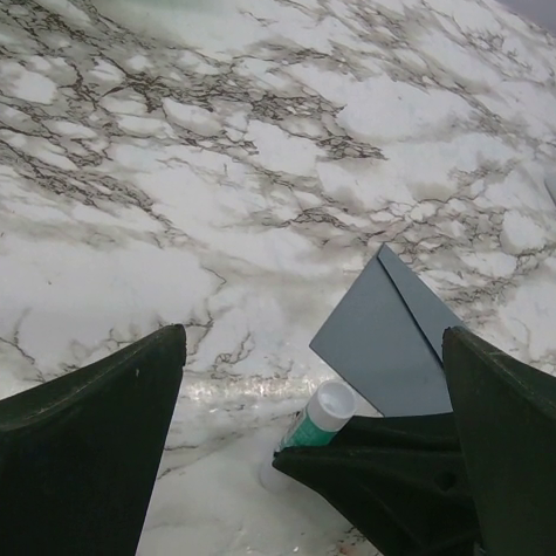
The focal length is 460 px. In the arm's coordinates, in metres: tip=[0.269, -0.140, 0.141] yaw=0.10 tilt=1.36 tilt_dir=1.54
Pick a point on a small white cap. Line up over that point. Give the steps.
Small white cap: pixel (330, 409)
Going straight down, the gripper lands at: (200, 403)
Error right in the image ≈ 0.035 m
Error up in the image ≈ -0.013 m
Image right, in the arm's axes = (cos(yaw), sin(yaw)) = (cos(0.10), sin(0.10)) = (0.995, 0.100)
Image up, in the arm's axes = (-sin(yaw), cos(yaw)) = (-0.100, 0.995)
Move = error right × image right + error up × image up = 0.035 × (0.995, 0.100) + (-0.013) × (-0.100, 0.995) = (0.036, -0.009) m
Target = tip + move = (0.269, -0.140) + (0.036, -0.009) = (0.305, -0.149) m
Distance to move = √(0.036² + (-0.009)²) = 0.037 m
Lined up to begin with (within 0.02 m)? 0.037 ≥ 0.02, so no
